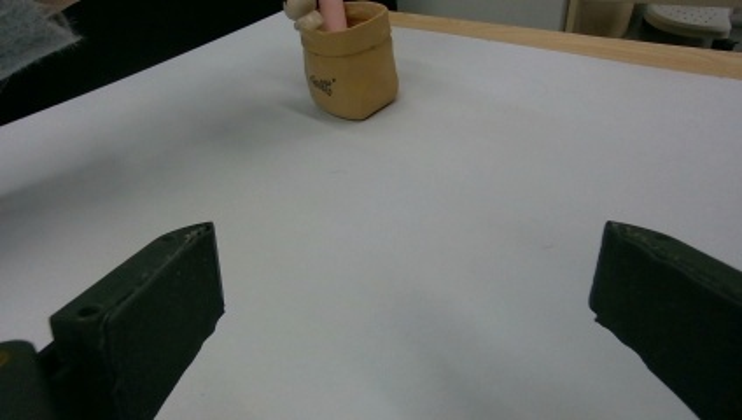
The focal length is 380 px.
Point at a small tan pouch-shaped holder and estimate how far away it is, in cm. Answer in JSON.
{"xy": [349, 56], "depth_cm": 29.4}
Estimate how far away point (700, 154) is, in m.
0.227
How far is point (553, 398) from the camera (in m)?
0.146
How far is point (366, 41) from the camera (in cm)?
29.0
